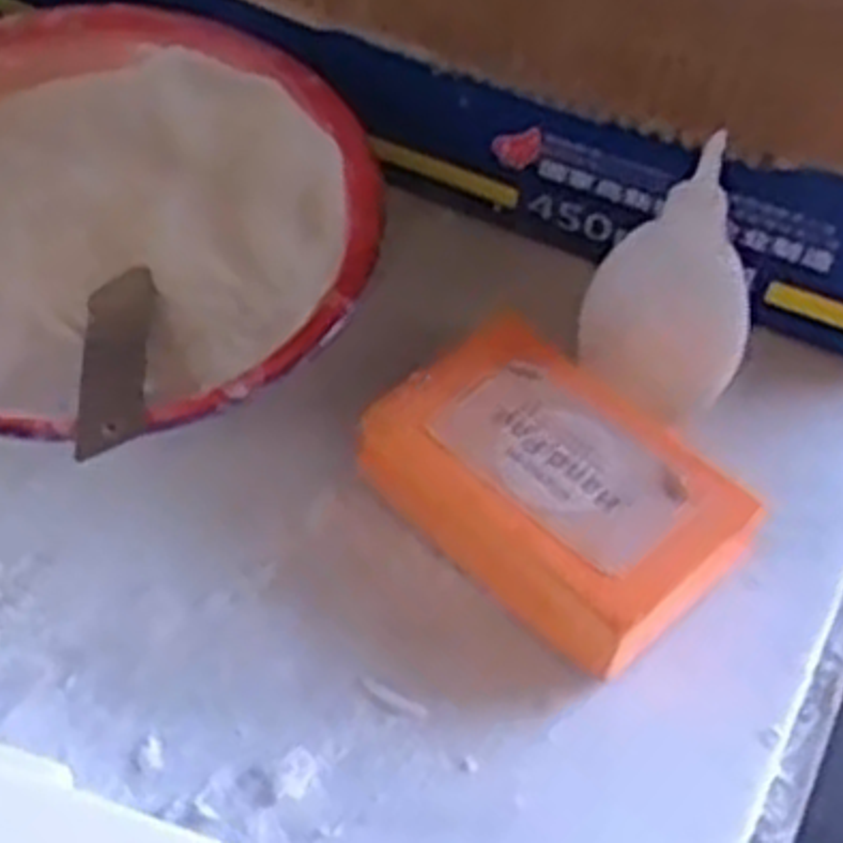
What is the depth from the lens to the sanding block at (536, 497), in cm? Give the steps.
Edge pixels: (413, 374), (693, 605)
True size across the view ~ 9.9 cm
Size in pixels = sqrt((693 - 413)**2 + (605 - 374)**2) = 363 px
Focal length ~ 1490 px
Distance from the camera = focal length * true size / size in pixels = 1490 * 9.9 / 363 = 40.6 cm
